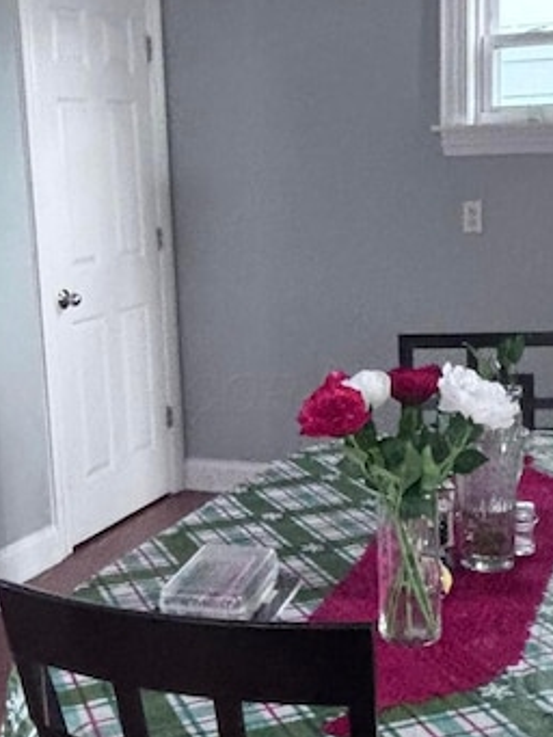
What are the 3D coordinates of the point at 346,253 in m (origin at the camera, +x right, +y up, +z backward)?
(0.26, 0.42, -4.42)

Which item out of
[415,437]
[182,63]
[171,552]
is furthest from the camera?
[182,63]

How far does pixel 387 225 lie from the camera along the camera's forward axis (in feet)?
14.2

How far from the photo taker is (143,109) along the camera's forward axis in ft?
14.9

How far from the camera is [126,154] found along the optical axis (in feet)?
14.6

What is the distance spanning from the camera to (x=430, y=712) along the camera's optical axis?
4.66 ft

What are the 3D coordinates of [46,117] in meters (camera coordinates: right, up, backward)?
(-0.77, 0.84, -4.02)

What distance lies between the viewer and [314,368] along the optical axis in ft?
14.9

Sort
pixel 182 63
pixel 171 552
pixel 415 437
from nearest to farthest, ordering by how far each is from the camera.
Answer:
pixel 415 437, pixel 171 552, pixel 182 63

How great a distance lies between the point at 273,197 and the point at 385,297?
58cm

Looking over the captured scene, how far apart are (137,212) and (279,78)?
73cm

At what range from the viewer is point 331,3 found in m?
4.32

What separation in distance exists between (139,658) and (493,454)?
2.75 ft

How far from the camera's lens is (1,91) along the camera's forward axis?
12.5 feet

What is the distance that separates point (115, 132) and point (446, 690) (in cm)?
328

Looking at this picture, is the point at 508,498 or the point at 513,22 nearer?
the point at 508,498

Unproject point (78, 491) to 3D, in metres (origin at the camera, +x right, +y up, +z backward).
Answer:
(-0.71, -0.44, -4.26)

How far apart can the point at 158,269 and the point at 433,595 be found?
323 centimetres

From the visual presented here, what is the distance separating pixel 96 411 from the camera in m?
4.35

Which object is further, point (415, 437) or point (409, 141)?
point (409, 141)

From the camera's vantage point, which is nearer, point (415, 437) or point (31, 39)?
point (415, 437)

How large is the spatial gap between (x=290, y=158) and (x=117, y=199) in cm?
66

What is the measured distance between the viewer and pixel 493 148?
162 inches
